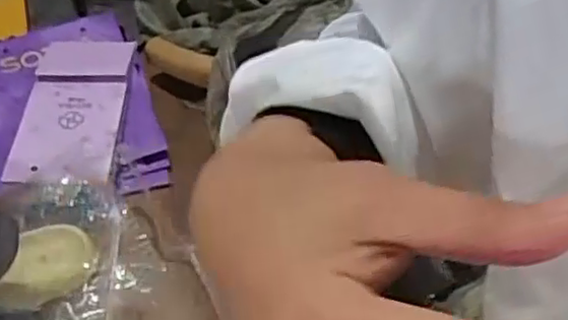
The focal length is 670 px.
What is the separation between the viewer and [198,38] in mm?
884

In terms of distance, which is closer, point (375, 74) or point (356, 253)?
point (356, 253)

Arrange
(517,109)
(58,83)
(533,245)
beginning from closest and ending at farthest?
(533,245), (517,109), (58,83)

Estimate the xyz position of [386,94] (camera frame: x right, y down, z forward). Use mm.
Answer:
(43, -27, 280)

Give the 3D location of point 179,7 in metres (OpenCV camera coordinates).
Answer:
(-0.146, -0.213, 0.926)

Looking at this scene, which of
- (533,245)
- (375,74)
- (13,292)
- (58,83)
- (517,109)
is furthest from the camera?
(58,83)

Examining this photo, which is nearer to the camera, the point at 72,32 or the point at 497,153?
the point at 497,153

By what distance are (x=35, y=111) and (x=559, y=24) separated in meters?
0.702

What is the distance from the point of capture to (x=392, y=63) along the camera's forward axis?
29.4 cm

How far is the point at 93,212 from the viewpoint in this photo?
0.675 meters

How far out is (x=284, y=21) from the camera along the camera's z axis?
0.830m

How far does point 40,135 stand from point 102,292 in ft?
0.714

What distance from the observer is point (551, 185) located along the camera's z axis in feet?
0.670

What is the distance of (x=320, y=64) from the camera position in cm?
29.1

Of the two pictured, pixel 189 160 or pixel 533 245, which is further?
pixel 189 160

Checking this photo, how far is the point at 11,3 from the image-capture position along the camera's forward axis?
3.422 ft

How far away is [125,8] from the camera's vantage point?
6.255 feet

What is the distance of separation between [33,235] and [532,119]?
1.980 ft

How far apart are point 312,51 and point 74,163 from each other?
0.516 meters

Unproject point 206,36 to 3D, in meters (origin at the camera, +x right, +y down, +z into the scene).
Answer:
(-0.103, -0.165, 0.882)

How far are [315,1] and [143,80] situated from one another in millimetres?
246

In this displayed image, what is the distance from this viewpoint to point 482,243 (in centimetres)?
17.3

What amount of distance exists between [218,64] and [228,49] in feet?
0.070
